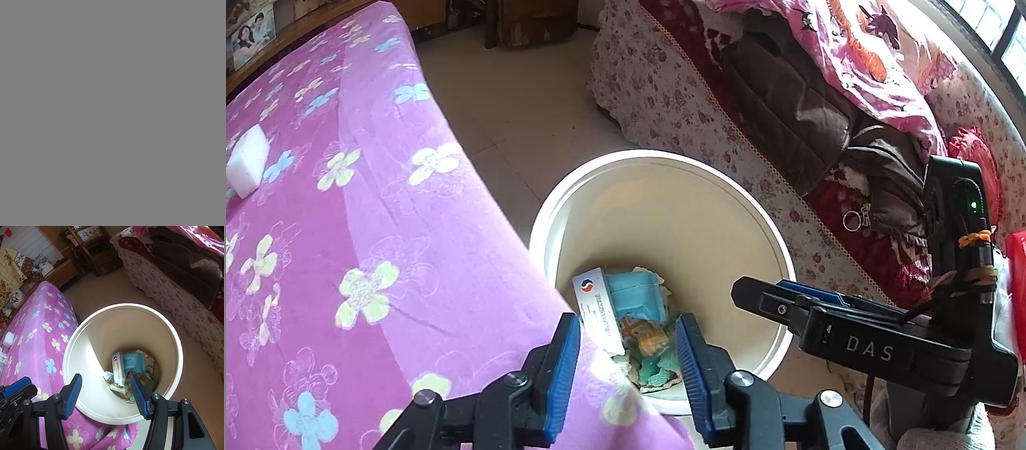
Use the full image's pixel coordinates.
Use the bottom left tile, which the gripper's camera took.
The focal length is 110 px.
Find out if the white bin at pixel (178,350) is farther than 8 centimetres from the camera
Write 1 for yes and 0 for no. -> 1
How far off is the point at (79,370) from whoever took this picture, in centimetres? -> Roughly 26.9 centimetres.
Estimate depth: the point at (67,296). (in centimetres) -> Roughly 125.8 centimetres.
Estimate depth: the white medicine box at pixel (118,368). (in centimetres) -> Roughly 36.2 centimetres.
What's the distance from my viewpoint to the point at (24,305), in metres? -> Roughly 0.534 metres.
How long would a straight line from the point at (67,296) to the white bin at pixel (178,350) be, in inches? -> Roughly 56.6 inches.
